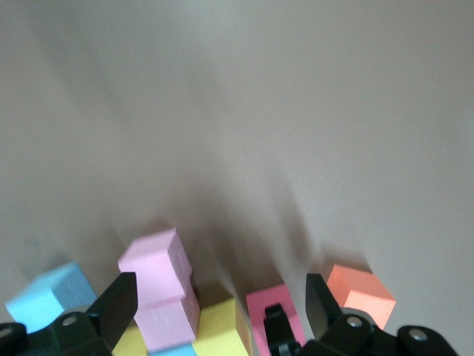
Seen from the camera, would moving leftward make the gripper's sideways miss of the pink block at (x=157, y=257) worse?
=> No.
If the gripper slid straight sideways into the pink block at (x=157, y=257), which side of the pink block at (x=157, y=257), as the camera sees it, would take the hit, right or left?
=> Right.
Pulling the blue block at (x=63, y=288) to centre it in the picture: is the leading edge its right or left side?
=> Right.
Which side of the blue block at (x=63, y=288) needs a block so the purple block at (x=168, y=322) can't slide sideways into it, left or right, from the camera's view?
=> Right.
